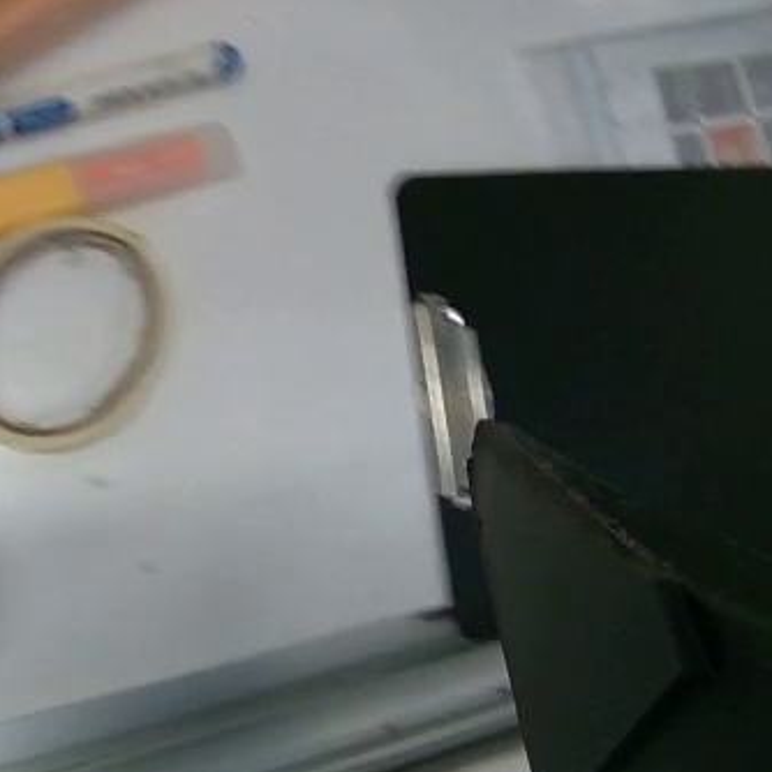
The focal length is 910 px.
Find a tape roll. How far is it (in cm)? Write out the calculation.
Pixel: (95, 234)
Edge pixels: (58, 223), (58, 451)
Size in pixels = 451 - 223 = 228 px
Real size ~ 9.2 cm
Distance from the camera = focal length * real size / size in pixels = 910 * 9.2 / 228 = 36.7 cm
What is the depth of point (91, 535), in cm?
36.5
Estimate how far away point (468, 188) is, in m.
0.440
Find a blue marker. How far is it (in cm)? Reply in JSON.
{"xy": [206, 65], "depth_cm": 40.1}
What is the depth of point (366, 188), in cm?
42.5
